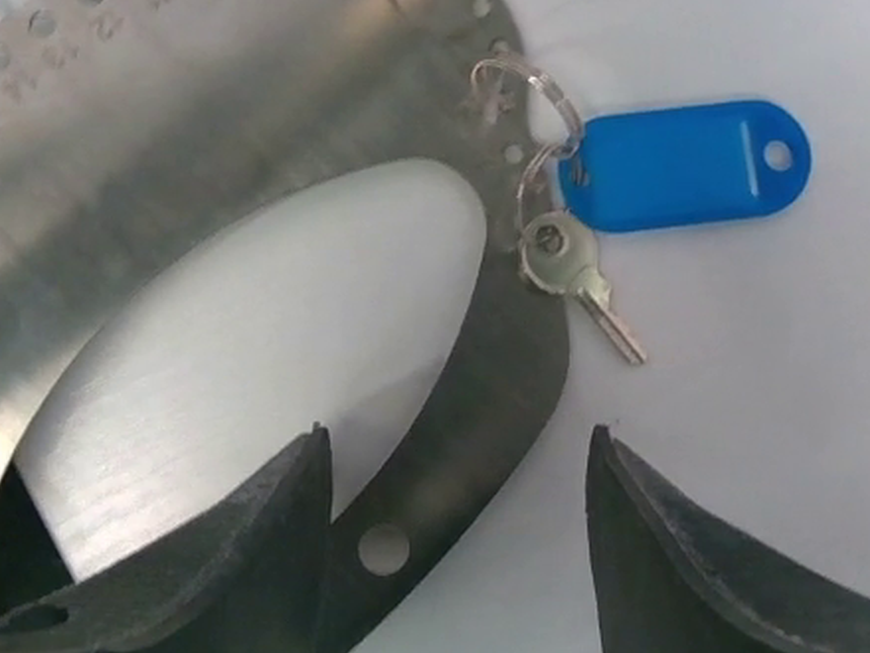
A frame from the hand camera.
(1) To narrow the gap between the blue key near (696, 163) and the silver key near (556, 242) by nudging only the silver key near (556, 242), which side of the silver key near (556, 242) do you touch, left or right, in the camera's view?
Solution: left
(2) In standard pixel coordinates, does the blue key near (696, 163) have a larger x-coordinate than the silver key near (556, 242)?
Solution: yes
